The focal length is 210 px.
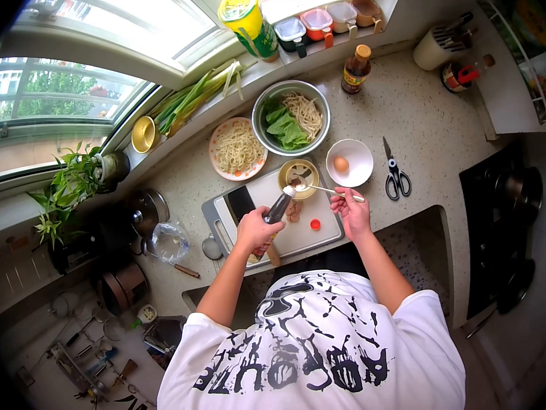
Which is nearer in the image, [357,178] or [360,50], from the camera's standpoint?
[360,50]

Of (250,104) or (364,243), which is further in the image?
(250,104)

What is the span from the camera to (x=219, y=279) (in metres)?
0.451

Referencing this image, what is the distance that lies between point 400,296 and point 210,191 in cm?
68.2

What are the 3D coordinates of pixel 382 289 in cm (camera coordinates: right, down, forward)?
(24.9, 19.6, 41.0)

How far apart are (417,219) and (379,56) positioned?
1.146 m

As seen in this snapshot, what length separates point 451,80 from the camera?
0.399m

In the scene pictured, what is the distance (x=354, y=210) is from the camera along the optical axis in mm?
475

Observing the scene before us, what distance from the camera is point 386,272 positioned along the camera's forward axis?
0.414 m

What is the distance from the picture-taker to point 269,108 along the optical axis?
589 mm

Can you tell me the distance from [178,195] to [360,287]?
0.718 meters

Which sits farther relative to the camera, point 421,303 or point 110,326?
point 110,326

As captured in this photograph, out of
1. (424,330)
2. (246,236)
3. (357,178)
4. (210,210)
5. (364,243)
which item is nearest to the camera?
(424,330)

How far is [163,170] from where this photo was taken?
758 millimetres

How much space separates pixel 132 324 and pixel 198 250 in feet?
2.225

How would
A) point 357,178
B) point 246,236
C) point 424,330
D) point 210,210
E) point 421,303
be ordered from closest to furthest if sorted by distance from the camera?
1. point 424,330
2. point 421,303
3. point 246,236
4. point 357,178
5. point 210,210

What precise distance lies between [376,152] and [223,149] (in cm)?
47.7

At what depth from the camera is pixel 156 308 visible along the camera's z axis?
104.4cm

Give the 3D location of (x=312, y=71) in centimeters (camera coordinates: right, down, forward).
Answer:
(11.4, -39.1, 52.2)

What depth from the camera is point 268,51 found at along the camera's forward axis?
0.381 metres

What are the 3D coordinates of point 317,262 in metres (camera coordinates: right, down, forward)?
(0.145, 0.189, 0.661)

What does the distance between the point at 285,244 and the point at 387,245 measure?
1083mm

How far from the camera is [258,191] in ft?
2.260
